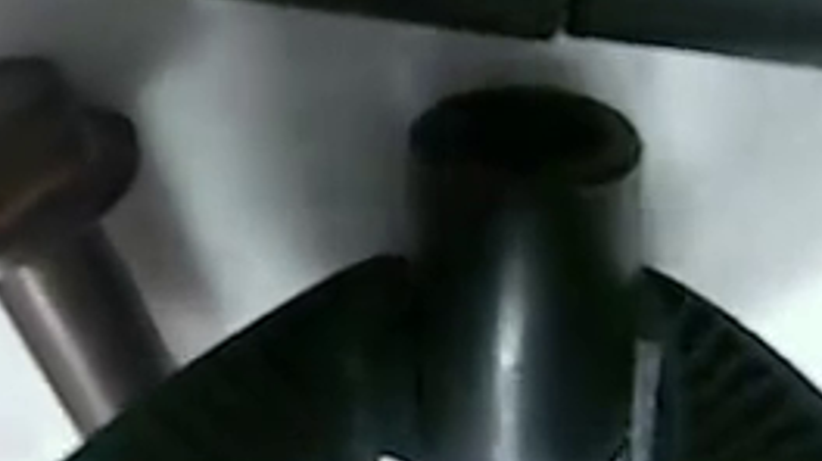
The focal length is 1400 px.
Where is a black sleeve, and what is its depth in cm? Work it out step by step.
Pixel: (518, 250)
Endpoints: (423, 319), (634, 321)
Apparent span = √((634 − 423)² + (321 − 319)²) = 211 px
Actual span ≈ 1.7 cm
Depth = focal length × actual span / apparent span = 1400 × 1.7 / 211 = 11.3 cm
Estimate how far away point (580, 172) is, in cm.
10.5
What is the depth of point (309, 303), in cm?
11.6
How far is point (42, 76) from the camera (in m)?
0.109
